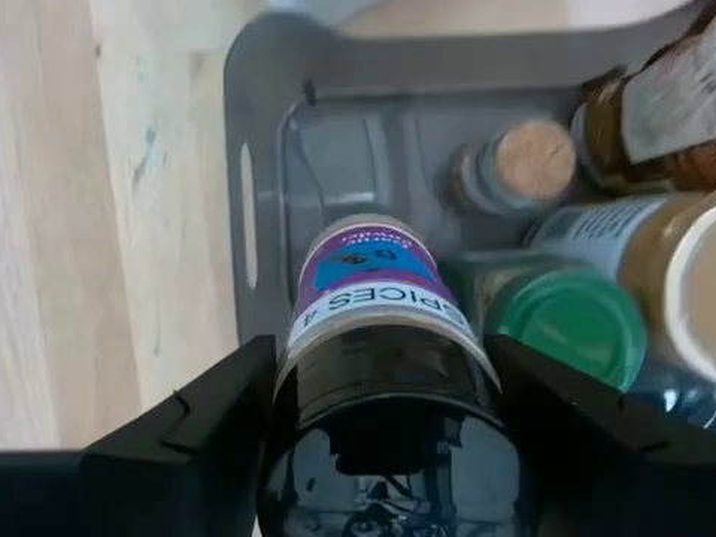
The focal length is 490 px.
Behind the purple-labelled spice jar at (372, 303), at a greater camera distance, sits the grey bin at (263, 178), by 15.3 centimeters.
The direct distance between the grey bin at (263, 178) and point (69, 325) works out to 12.8 centimeters.
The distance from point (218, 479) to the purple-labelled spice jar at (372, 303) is 4.0 centimeters.
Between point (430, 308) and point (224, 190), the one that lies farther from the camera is point (224, 190).
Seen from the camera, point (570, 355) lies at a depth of 14.0 centimeters.
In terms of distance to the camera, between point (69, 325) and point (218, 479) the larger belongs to point (69, 325).
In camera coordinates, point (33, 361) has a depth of 24.3 centimeters.
